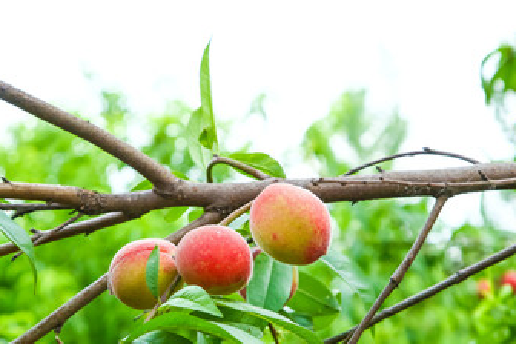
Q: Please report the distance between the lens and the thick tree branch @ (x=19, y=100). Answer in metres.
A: 0.774 m
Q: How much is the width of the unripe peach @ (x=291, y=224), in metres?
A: 0.053 m
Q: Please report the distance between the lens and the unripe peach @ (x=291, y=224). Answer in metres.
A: 0.790 m
